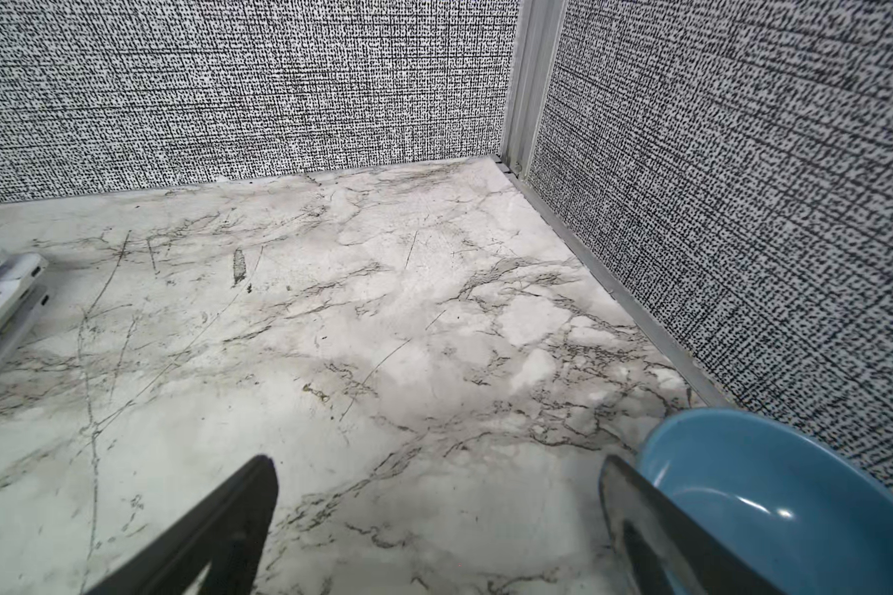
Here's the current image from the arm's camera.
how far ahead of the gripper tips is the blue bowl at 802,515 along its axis 3.6 cm
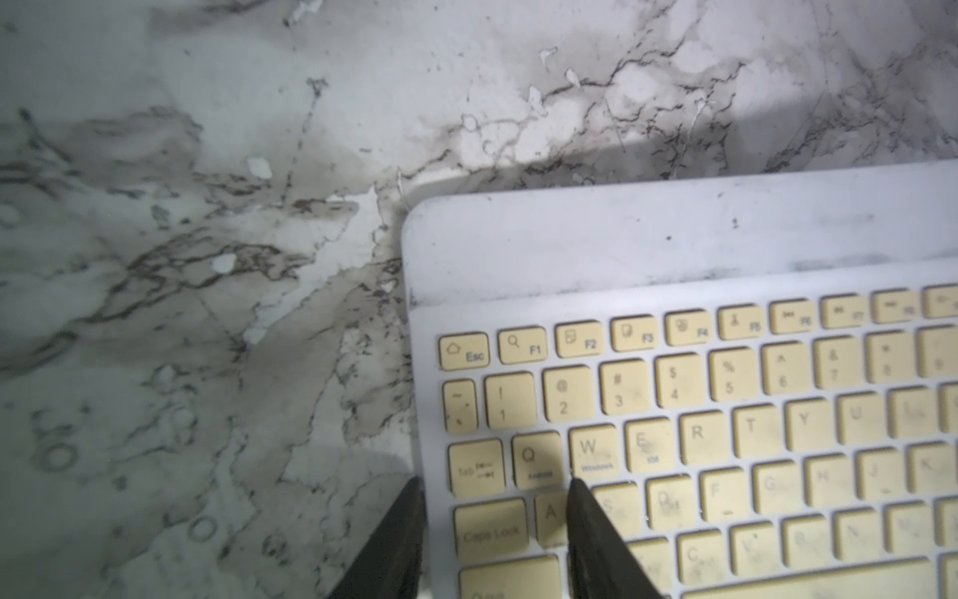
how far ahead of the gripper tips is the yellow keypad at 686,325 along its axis 2.6 cm
